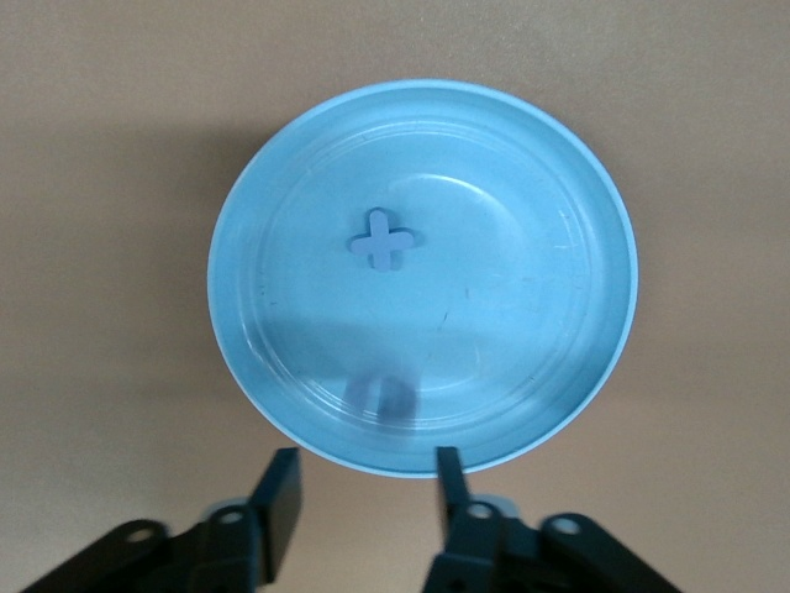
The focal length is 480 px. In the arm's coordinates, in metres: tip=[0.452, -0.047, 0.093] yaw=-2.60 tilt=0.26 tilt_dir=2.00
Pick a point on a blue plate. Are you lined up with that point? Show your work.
Blue plate: at (424, 256)
Going straight down, the gripper lands at: (380, 347)
Offset right in the picture ≈ 0.023 m
Offset up in the picture ≈ 0.049 m
Picture right, in the arm's axes = (cos(yaw), sin(yaw)) = (cos(-2.60), sin(-2.60)) = (-0.857, -0.516)
Picture up, in the arm's axes = (-sin(yaw), cos(yaw)) = (0.516, -0.857)
Move = offset right × picture right + offset up × picture up = 0.023 × (-0.857, -0.516) + 0.049 × (0.516, -0.857) = (0.006, -0.054) m
New position = tip + move = (0.452, -0.047) + (0.006, -0.054) = (0.458, -0.101) m
Length of the move = √(0.006² + (-0.054)²) = 0.054 m
Lined up (within 0.02 m)? 0.054 ≥ 0.02, so no
